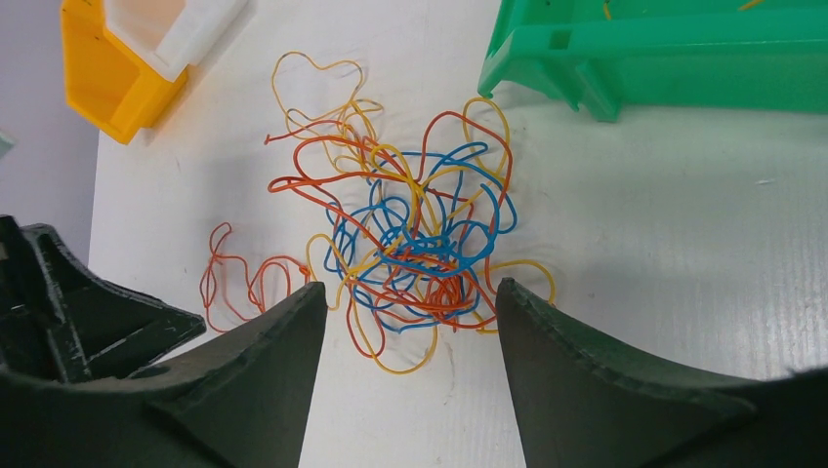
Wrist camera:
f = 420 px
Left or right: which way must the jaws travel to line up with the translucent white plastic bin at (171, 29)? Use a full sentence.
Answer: Aligning the TCP with the translucent white plastic bin at (171, 29) requires a shift to the left.
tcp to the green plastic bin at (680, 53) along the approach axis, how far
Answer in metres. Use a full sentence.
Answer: The forward distance from the fingertips along the tool axis to the green plastic bin at (680, 53) is 0.04 m.
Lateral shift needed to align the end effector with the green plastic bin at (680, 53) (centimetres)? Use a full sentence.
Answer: The left/right gap between the gripper fingers and the green plastic bin at (680, 53) measures 8 cm to the right.
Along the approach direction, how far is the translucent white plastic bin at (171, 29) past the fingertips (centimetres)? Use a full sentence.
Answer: Measured along the approach axis, the fingertips are short of the translucent white plastic bin at (171, 29) by 32 cm.
